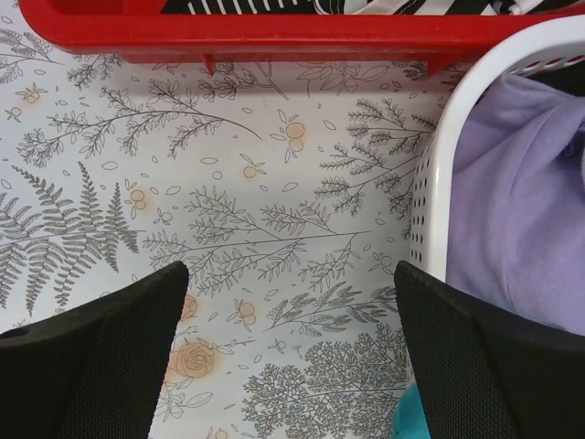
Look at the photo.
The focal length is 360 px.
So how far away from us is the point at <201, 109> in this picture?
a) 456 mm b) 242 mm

b)

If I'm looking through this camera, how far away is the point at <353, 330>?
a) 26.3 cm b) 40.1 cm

a)

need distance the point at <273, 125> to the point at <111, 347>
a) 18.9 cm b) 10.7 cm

a)

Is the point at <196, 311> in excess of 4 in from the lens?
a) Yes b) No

a)

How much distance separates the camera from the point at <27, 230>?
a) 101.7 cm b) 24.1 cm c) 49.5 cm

b)

